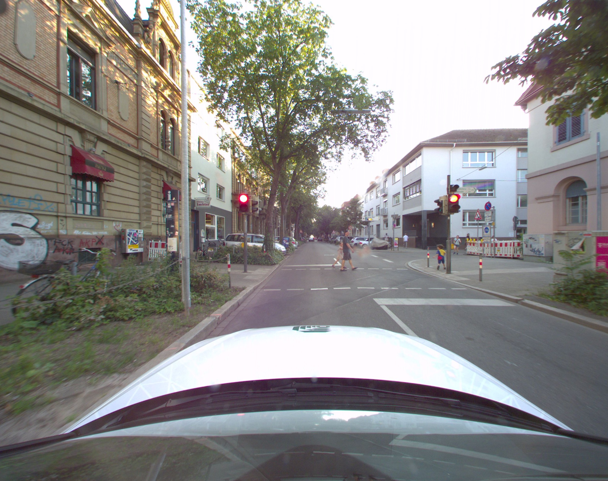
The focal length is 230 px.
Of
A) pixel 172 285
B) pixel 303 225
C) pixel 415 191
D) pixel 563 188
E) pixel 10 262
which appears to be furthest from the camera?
pixel 303 225

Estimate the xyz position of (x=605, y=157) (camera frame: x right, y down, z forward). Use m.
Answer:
(11.85, -3.23, 9.08)

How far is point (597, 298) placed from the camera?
4.32 meters

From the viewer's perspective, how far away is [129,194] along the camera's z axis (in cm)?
1036

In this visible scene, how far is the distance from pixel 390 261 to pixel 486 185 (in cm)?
1792

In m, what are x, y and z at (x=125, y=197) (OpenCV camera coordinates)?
(-8.10, -1.83, 10.07)

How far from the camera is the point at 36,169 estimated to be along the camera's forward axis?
6.79 m

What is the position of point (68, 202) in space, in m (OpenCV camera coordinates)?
(-8.09, -1.23, 7.67)

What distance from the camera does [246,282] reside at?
293 inches

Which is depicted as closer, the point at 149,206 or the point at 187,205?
the point at 187,205

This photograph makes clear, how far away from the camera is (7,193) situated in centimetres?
614

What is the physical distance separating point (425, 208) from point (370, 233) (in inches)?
846

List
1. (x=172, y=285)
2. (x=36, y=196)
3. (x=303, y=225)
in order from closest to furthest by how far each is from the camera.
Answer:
(x=172, y=285), (x=36, y=196), (x=303, y=225)

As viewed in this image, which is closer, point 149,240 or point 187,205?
point 187,205

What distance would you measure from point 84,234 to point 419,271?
1321 centimetres

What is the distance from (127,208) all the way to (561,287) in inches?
586

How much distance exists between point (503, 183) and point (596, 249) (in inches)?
905

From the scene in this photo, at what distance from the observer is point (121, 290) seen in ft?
15.8

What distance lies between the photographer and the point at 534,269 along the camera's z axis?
9017mm

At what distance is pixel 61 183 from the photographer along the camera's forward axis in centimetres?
750

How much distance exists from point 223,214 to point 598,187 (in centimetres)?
2326

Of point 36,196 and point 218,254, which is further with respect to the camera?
point 218,254

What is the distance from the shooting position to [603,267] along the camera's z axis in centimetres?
523
